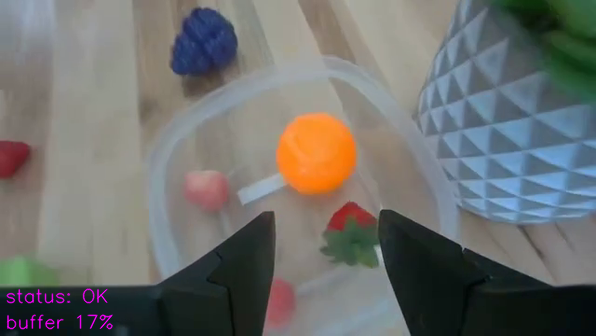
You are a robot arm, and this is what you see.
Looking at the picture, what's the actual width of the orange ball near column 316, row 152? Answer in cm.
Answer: 5 cm.
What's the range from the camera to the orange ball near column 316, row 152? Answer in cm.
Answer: 18 cm.
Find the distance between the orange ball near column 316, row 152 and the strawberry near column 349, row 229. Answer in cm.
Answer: 5 cm.
